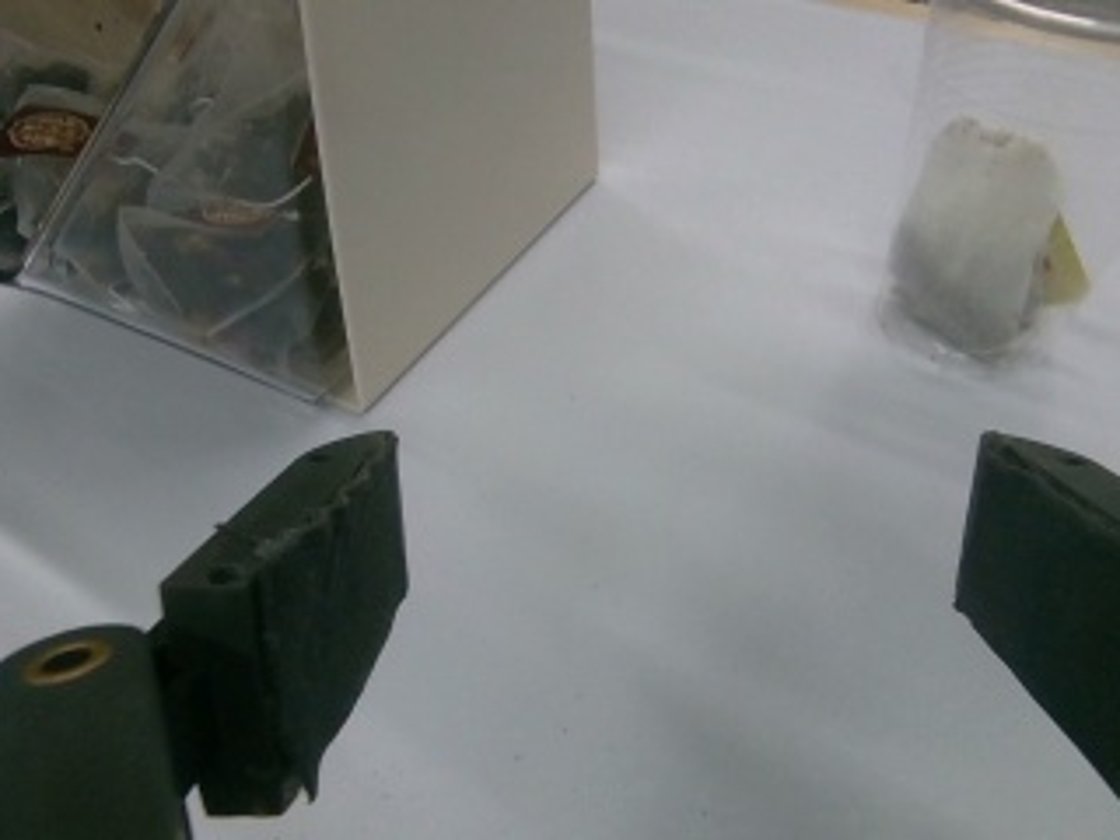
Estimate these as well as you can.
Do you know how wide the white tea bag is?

0.034 metres

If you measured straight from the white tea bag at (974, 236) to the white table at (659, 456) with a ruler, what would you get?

0.091 metres

